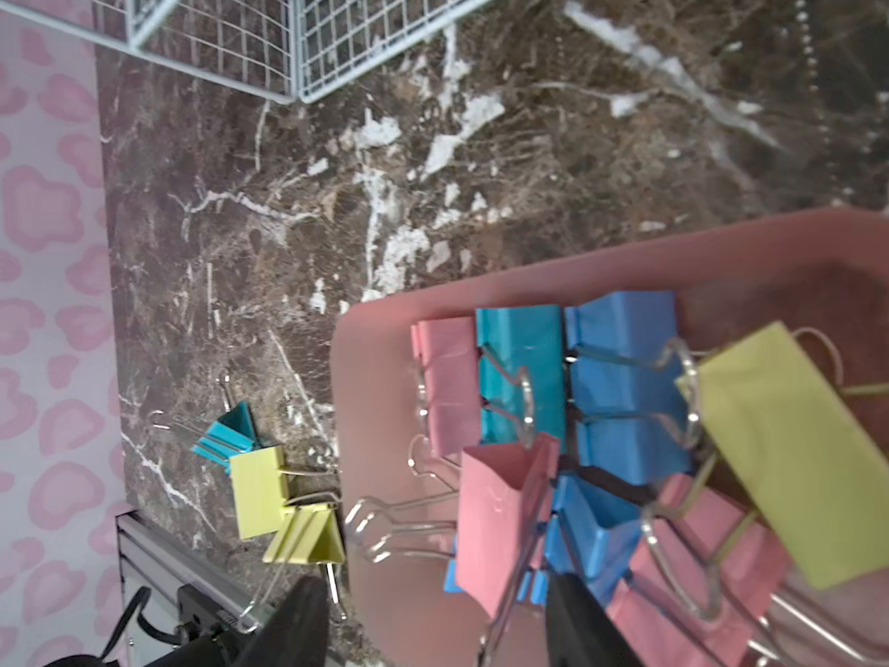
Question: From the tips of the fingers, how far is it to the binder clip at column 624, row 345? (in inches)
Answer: Roughly 3.3 in

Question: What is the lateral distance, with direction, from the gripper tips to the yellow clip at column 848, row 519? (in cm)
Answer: 8.6 cm to the right

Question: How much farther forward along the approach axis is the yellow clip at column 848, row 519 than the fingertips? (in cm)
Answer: Roughly 0.8 cm

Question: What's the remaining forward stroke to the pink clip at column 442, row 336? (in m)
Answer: Roughly 0.101 m

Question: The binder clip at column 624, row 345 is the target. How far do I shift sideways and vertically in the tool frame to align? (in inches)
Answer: 2.2 in to the right, then 1.1 in up

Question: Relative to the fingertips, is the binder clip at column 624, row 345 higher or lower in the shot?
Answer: Higher

